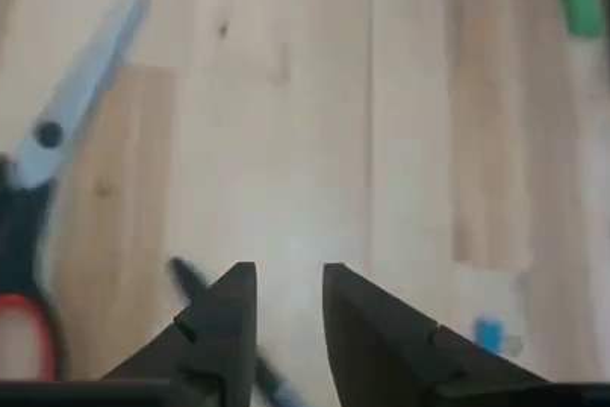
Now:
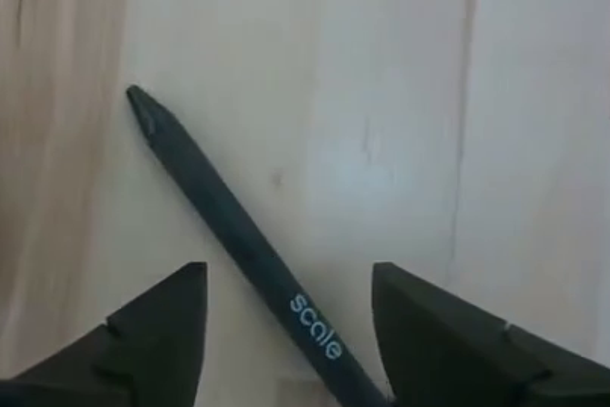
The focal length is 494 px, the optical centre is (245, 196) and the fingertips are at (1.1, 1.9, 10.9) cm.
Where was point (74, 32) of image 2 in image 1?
[134, 221]
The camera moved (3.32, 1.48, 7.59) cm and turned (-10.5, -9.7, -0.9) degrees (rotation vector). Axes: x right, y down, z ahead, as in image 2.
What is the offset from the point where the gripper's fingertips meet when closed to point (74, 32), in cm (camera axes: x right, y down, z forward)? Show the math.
Match in image 1: (134, 221)
Lens distortion: small
With the camera's turn undone = (134, 221) rotated by (10.5, 9.7, 0.9) degrees = (219, 129)
Disparity in x = 219 - 74 = 145 px
Pixels from centre = 219 - 245 = -26 px
Depth = (focal length × move right - pixels from centre × move ahead) / disparity = (494 × 3.32 - (-26) × 7.59) / 145 = (1640.08 - (-197.34)) / 145 = 1837.42 / 145 = 12.7 cm
Right of the camera = (x - centre x) × depth / focal length = (74 - 245) × 12.7 / 494 = -4.4 cm
Down from the camera = (y - centre y) × depth / focal length = (32 - 196) × 12.7 / 494 = -4.2 cm
From the fingertips = (right, down, depth) - fingertips = (-4.4, -4.2, 12.7) - (1.1, 1.9, 10.9) = (-5.5, -6.1, 1.8) cm
Between the fingers? no
